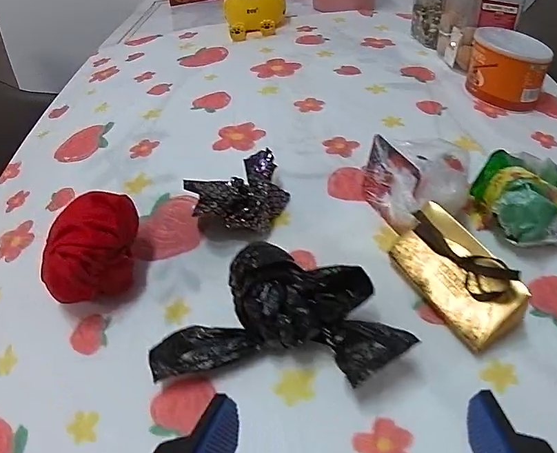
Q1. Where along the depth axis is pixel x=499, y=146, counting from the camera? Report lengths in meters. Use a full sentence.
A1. From the lens, pixel x=499, y=146 is about 0.394 meters away.

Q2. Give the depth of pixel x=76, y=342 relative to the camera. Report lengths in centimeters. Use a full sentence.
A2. In this image, the depth of pixel x=76, y=342 is roughly 27.7 centimeters.

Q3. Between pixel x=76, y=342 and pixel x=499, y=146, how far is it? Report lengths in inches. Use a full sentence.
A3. Between pixel x=499, y=146 and pixel x=76, y=342, the distance is 16.9 inches.

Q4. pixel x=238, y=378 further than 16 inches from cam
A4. No.

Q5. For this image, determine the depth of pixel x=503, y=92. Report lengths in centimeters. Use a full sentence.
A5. The depth of pixel x=503, y=92 is 43.4 centimeters.

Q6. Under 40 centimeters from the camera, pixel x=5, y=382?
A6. Yes.

